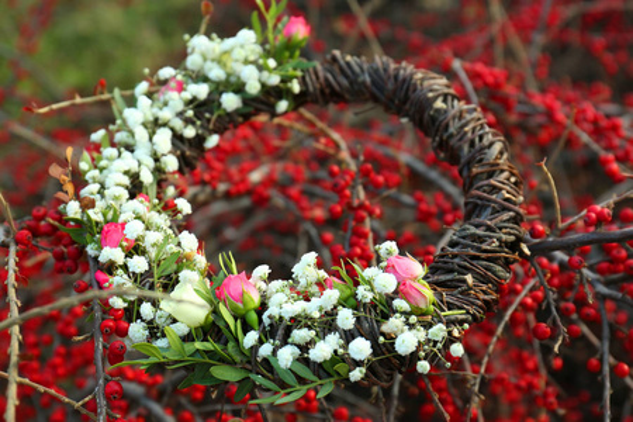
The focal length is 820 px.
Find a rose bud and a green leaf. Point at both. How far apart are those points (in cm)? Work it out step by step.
Rose bud: at (189, 307), depth ≈ 40.7 cm
Green leaf: at (228, 373), depth ≈ 40.6 cm
Gap in the image plane ≈ 3.8 cm
Depth gap = 40.7 − 40.6 = 0.1 cm
Distance = √(gap in the image plane² + depth gap²) = √(3.8² + 0.1²) = 3.8 cm
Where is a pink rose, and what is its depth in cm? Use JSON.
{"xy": [238, 294], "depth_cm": 41.7}
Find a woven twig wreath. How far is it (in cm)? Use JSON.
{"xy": [234, 300], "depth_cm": 41.6}
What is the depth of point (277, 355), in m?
0.401
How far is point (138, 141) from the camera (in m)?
0.510
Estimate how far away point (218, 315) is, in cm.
42.5
